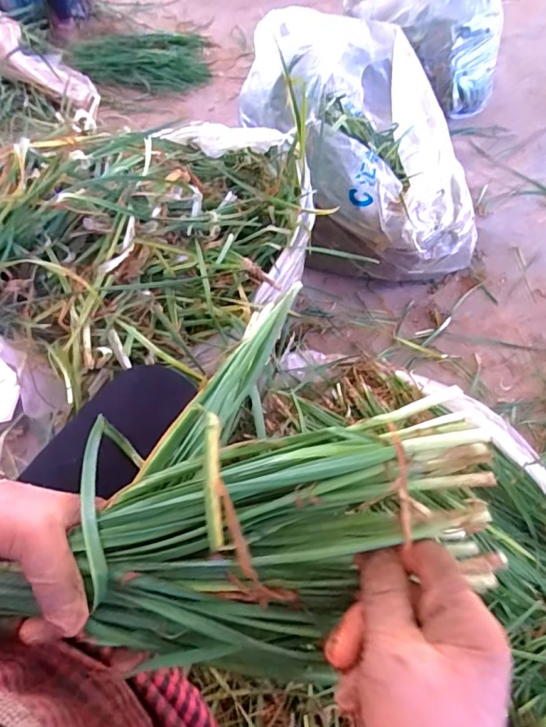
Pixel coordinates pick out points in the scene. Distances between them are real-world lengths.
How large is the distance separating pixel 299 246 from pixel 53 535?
21.55 inches

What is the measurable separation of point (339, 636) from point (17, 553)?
0.613 ft

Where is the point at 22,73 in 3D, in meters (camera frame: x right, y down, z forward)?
(-0.869, -1.005, 1.647)

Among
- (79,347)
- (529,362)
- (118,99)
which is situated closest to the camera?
(79,347)

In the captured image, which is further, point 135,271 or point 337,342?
point 337,342

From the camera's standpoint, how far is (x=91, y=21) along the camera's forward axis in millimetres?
2314

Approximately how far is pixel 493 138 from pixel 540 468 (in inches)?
55.83

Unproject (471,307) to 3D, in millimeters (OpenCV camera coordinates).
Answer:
(498, -143, 1200)

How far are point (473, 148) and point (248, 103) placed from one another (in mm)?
1076

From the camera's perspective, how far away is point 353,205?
96.5 centimetres

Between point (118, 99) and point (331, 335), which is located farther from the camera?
point (118, 99)

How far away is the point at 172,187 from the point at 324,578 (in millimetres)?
545

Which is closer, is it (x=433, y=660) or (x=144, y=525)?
(x=433, y=660)

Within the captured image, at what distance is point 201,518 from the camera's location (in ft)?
0.914

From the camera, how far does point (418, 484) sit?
0.266m

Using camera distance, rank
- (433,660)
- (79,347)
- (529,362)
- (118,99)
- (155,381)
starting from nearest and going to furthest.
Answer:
(433,660), (79,347), (155,381), (529,362), (118,99)

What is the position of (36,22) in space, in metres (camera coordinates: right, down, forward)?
(-0.995, -1.434, 1.994)

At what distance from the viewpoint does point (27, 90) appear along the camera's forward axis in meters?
1.683

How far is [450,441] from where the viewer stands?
9.96 inches

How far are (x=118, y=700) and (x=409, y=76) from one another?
1.263 m

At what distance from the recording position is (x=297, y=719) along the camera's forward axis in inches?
24.74

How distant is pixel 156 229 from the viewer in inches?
24.74

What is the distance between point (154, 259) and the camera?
2.039ft
